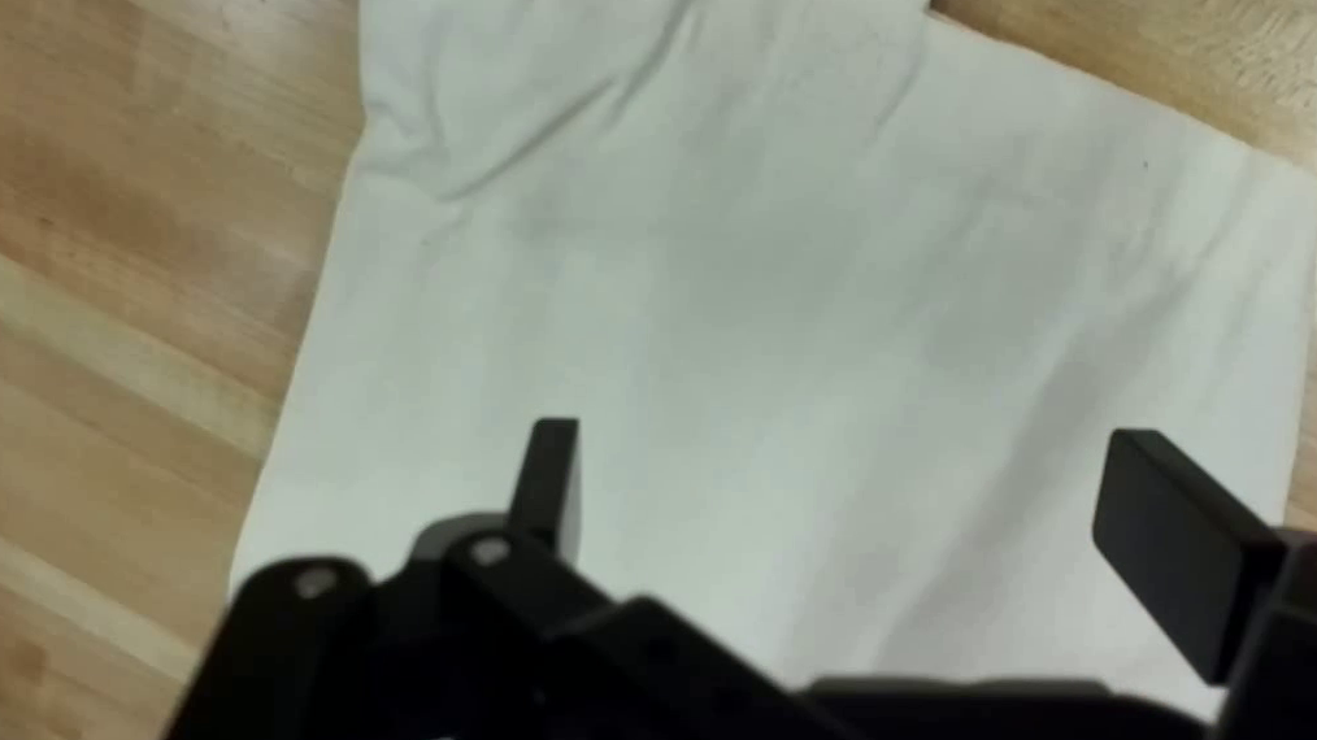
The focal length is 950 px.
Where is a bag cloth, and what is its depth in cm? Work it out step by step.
Pixel: (757, 226)
Opposite edges: (345, 184), (1304, 365)
Size in the image = sqrt((1304 - 345)**2 + (365 - 184)**2) = 976 px
Actual size ~ 21.8 cm
Distance from the camera = focal length * actual size / size in the image = 950 * 21.8 / 976 = 21.2 cm
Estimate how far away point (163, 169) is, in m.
0.29
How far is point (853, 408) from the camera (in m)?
0.22
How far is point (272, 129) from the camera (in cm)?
27.2
